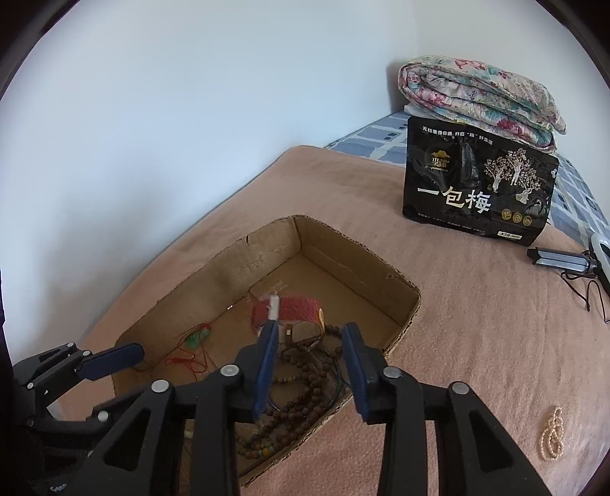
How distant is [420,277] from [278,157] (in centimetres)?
40.5

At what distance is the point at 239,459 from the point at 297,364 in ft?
0.345

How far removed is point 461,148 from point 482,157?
31 mm

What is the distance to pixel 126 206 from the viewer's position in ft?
0.920

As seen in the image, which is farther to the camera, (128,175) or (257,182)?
(257,182)

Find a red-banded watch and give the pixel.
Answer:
[290, 314]

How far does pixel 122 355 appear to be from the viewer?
0.124m

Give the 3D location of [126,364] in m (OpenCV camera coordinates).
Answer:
(-0.135, 0.074, 0.125)

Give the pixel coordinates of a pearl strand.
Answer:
[553, 433]

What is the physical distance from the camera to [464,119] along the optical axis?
2.091 feet

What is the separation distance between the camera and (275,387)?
186 millimetres

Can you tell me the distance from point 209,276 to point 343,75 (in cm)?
67.2

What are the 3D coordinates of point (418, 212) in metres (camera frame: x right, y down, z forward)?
(0.160, -0.076, 0.304)

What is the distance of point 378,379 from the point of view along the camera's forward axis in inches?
2.89

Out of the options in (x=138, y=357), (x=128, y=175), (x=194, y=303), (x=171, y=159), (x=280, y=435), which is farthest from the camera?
(x=171, y=159)

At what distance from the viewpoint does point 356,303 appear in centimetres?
23.3

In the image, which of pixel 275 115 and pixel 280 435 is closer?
pixel 280 435

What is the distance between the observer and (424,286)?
0.785 ft

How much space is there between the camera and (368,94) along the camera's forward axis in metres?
0.645
